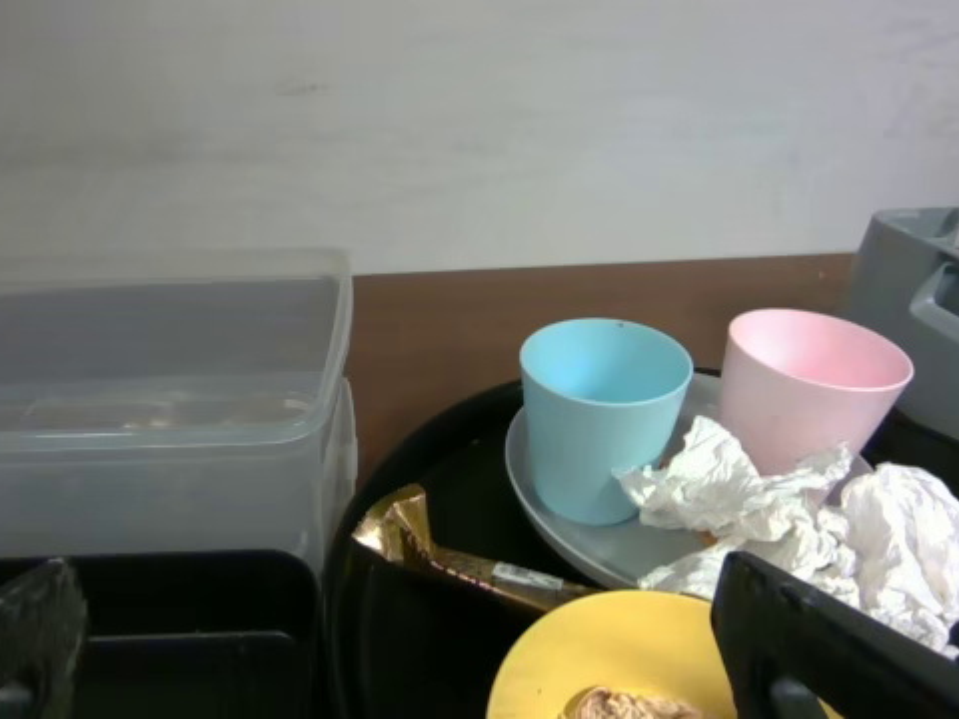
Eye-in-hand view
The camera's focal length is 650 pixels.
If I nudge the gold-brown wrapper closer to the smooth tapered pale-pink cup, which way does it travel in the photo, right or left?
right

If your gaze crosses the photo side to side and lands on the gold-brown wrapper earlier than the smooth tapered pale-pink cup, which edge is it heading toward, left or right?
right

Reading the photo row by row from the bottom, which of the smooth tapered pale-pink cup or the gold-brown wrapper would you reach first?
the gold-brown wrapper

